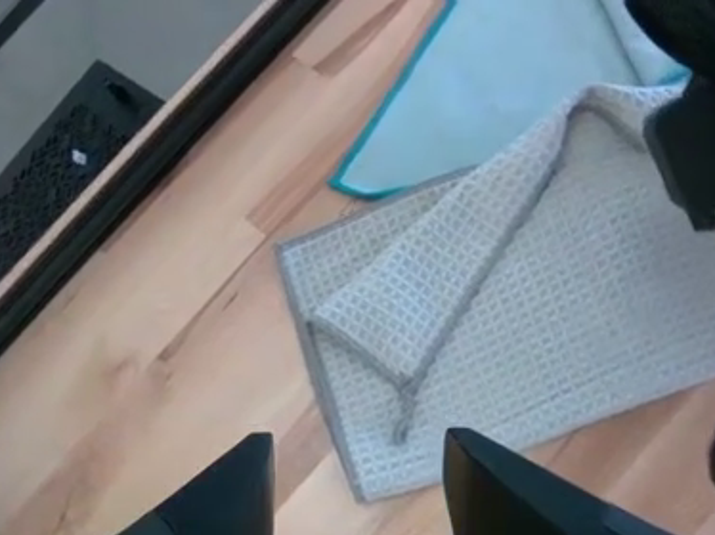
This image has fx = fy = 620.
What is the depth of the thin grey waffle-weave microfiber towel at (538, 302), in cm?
38.0
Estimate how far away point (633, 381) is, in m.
0.349
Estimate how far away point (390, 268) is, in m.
0.388
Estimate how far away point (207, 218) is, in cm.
43.8
